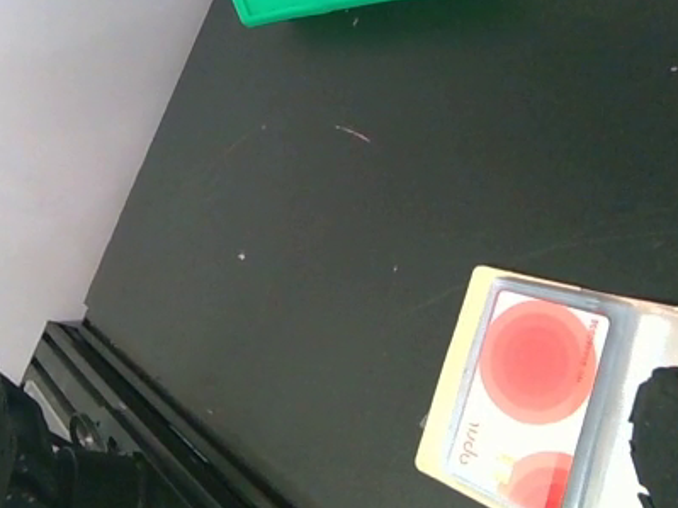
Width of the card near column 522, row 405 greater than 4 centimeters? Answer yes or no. yes
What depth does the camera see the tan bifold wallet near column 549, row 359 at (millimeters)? 289 millimeters
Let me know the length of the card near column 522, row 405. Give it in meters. 0.087 meters
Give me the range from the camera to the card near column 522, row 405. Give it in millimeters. 290 millimeters
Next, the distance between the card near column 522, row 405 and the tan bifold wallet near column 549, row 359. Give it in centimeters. 2.3 centimeters
